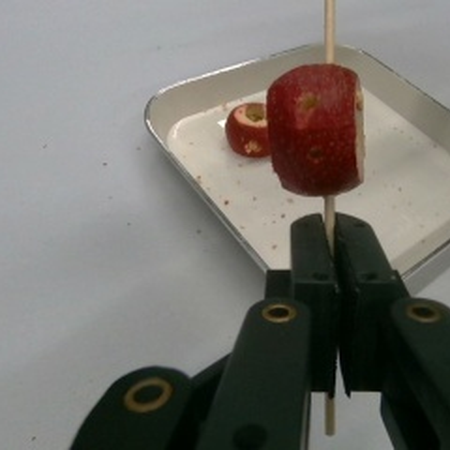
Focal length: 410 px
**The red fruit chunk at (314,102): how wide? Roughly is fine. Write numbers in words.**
two centimetres

